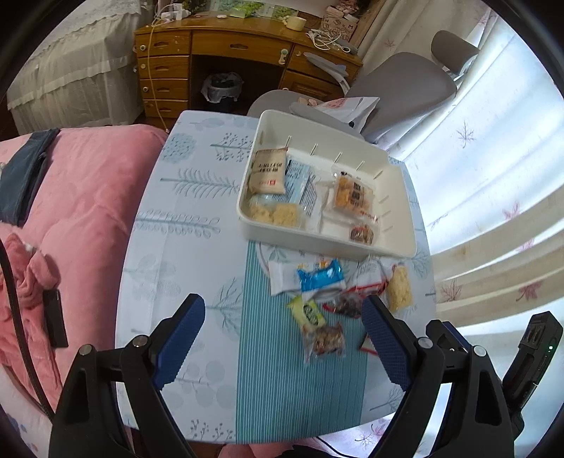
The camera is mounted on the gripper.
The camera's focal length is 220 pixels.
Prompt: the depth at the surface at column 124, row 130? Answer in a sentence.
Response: In camera coordinates, the surface at column 124, row 130 has a depth of 19.6 in.

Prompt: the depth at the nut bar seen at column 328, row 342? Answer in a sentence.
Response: In camera coordinates, the nut bar seen at column 328, row 342 has a depth of 11.9 in.

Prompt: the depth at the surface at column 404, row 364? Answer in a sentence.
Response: In camera coordinates, the surface at column 404, row 364 has a depth of 2.5 in.

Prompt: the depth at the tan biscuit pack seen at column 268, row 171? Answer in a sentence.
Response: In camera coordinates, the tan biscuit pack seen at column 268, row 171 has a depth of 14.6 in.

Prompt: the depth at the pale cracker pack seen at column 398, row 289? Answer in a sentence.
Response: In camera coordinates, the pale cracker pack seen at column 398, row 289 has a depth of 14.5 in.

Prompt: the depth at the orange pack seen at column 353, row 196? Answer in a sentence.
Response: In camera coordinates, the orange pack seen at column 353, row 196 has a depth of 15.6 in.

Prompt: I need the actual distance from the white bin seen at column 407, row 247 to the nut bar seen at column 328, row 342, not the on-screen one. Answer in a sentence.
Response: The actual distance between the white bin seen at column 407, row 247 and the nut bar seen at column 328, row 342 is close to 8.9 in.

